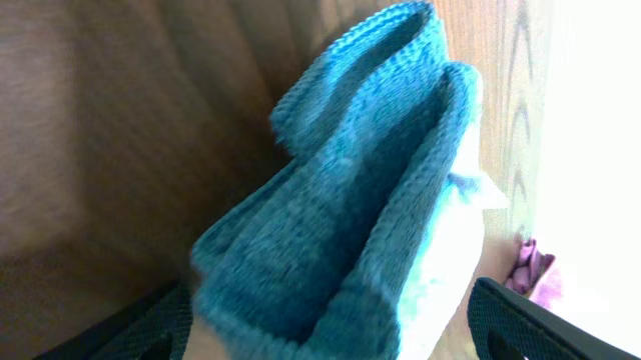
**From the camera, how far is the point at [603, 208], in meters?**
About 0.496 meters.

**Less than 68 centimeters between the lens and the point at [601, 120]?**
Yes.

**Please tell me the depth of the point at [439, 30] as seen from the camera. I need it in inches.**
About 3.9 inches.

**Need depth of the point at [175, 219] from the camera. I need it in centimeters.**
About 9.2 centimeters.

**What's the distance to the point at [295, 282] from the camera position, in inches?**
About 3.3 inches.

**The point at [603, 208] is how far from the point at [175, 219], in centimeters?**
About 62.4 centimeters.

